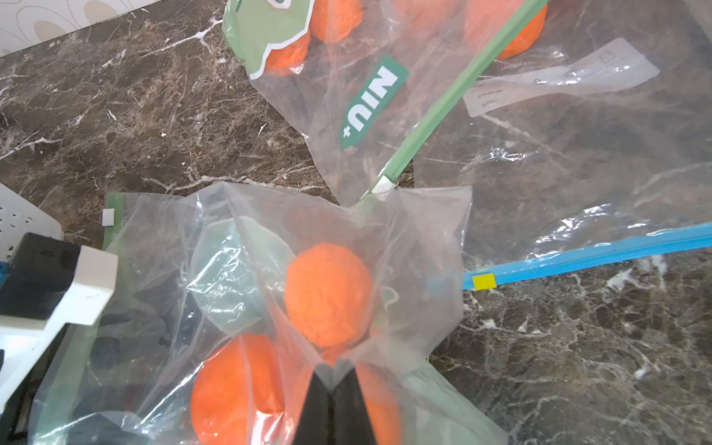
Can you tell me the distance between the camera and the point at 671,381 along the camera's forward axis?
0.707 feet

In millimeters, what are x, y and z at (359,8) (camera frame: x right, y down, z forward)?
(2, -155, 227)

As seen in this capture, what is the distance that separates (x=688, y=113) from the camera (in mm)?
255

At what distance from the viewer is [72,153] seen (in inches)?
14.83

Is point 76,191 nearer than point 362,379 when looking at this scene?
No

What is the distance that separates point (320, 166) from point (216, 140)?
0.14 m

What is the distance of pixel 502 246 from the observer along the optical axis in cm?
25.3

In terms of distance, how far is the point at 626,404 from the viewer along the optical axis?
216 mm

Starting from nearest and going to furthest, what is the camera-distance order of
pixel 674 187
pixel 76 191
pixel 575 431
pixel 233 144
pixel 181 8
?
pixel 575 431
pixel 674 187
pixel 233 144
pixel 76 191
pixel 181 8

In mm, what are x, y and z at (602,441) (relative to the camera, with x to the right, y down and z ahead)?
(158, 131, 213)

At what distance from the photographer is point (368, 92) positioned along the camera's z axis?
0.21 meters

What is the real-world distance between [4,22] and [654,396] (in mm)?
942

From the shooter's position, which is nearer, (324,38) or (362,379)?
(362,379)

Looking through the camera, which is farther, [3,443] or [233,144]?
[233,144]

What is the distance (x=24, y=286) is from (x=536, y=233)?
326mm

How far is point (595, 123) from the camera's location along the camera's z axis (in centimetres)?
26.5

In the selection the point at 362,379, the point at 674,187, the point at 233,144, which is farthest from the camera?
the point at 233,144

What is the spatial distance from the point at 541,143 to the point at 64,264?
1.134 ft

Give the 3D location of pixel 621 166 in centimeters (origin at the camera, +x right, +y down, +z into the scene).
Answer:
(20.9, -4.2, 25.3)

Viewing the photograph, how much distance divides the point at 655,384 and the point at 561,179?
14.0cm

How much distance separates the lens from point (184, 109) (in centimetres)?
36.1

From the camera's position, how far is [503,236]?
25.5cm

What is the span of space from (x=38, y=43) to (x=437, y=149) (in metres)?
0.69
